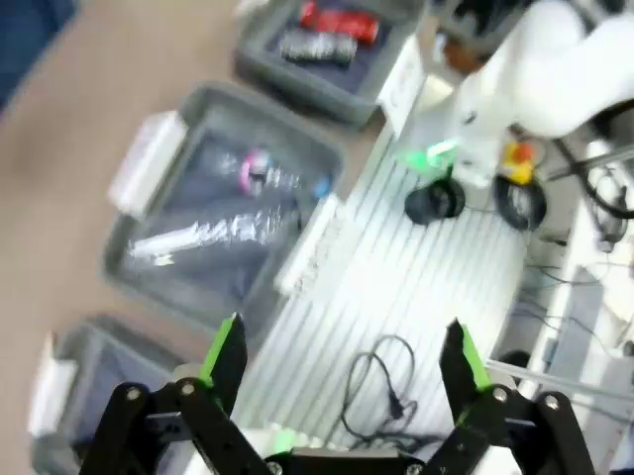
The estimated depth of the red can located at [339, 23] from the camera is twenty inches.
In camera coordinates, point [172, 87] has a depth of nineteen inches.
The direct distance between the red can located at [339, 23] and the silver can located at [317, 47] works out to three inches.
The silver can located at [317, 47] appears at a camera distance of twenty inches.
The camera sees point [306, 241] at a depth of seventeen inches.
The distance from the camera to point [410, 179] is twenty-eight inches.
